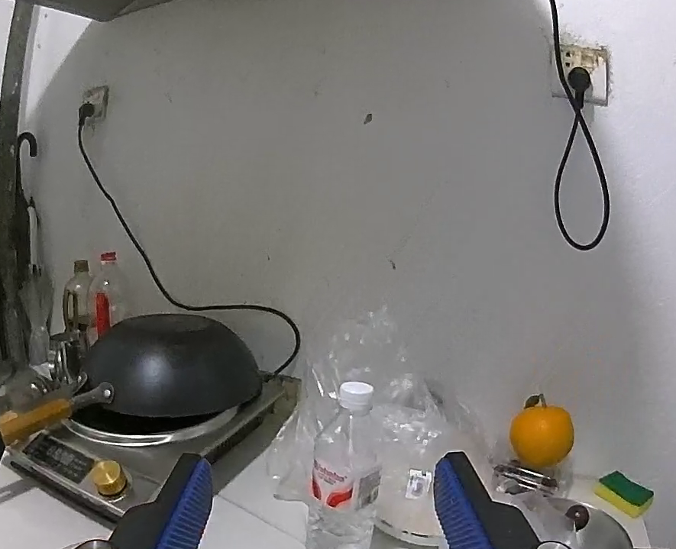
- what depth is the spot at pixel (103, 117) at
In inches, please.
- 37.8in.
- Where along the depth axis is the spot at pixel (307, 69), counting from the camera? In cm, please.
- 76.8cm.
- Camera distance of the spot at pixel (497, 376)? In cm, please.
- 70.0cm.
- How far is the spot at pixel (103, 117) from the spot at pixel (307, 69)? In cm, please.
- 52.5cm.
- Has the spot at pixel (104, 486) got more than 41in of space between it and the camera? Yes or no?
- No.
